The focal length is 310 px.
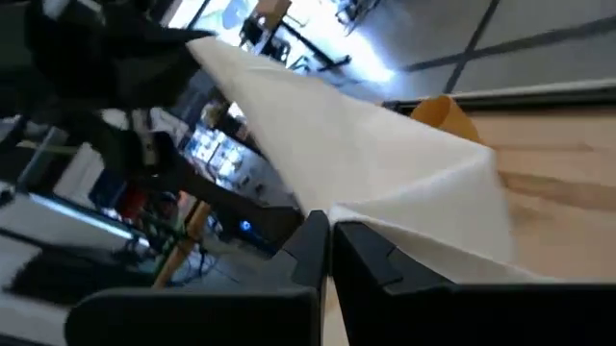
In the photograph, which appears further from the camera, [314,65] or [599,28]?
[314,65]

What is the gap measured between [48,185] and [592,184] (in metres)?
3.935

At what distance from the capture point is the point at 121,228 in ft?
9.191

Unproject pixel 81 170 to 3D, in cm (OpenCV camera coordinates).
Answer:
(-233.7, 0.0, 321.4)

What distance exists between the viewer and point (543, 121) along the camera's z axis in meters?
0.441

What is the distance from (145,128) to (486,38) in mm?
2176

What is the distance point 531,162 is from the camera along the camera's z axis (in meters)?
0.424

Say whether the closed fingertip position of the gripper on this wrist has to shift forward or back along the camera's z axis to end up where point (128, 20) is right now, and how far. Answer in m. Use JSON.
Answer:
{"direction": "forward", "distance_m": 0.121}

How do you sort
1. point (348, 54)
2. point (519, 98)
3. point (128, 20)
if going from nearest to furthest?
point (128, 20) → point (519, 98) → point (348, 54)

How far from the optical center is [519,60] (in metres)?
1.599

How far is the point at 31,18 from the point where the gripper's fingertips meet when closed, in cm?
23.8

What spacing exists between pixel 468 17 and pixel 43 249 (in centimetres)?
364.0

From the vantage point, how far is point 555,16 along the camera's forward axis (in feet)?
5.066

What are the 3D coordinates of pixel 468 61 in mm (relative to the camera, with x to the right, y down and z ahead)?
(998, -680, 1928)

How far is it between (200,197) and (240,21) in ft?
11.300

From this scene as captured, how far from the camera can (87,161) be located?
3.256 m

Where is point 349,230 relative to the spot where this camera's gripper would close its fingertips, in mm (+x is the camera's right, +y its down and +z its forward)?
(1, -2, -23)

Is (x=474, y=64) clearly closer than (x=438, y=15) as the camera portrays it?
Yes

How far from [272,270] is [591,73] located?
5.638ft

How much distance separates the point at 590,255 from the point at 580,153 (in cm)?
12.9

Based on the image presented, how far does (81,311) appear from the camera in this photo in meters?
0.033

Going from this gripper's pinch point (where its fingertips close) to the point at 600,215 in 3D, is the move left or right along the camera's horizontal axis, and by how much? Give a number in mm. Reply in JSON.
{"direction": "right", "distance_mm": 306}

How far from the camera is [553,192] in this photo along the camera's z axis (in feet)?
1.257

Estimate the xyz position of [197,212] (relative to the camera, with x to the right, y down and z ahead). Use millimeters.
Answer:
(-700, 270, 2005)

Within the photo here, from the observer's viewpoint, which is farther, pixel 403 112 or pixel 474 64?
pixel 474 64

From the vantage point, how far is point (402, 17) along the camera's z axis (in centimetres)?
303.6

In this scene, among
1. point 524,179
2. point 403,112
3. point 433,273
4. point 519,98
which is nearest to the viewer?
point 433,273
